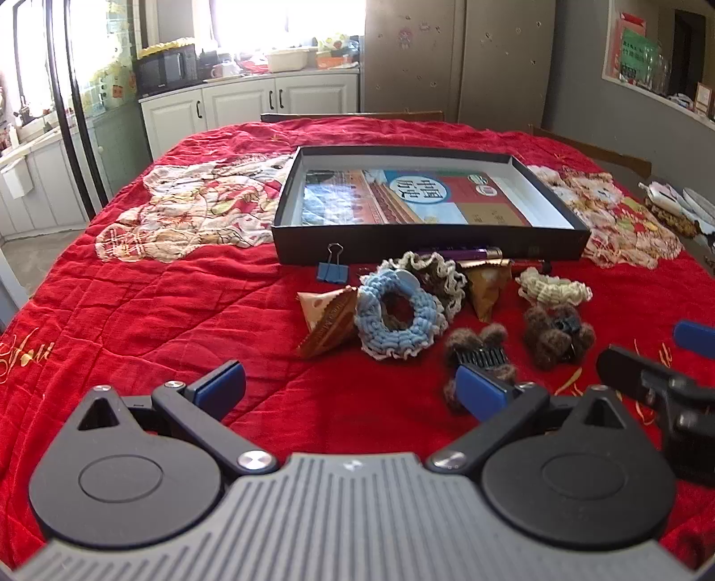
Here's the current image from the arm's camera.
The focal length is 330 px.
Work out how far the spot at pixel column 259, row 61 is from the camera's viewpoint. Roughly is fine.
1657 mm

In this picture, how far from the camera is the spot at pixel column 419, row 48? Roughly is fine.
1161 mm

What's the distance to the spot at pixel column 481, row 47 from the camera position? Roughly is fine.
1133 mm

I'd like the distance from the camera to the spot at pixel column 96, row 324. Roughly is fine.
237 mm

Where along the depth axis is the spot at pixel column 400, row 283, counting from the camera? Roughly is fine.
236 mm

